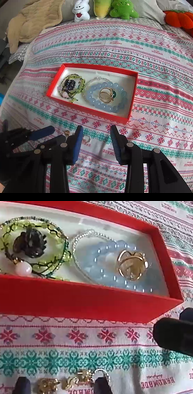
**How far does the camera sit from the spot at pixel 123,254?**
188 millimeters.

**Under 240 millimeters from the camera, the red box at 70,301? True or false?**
True.

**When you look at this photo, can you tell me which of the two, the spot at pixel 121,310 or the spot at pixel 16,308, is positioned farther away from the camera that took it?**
The spot at pixel 121,310.

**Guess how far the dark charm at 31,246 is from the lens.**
145 millimeters.

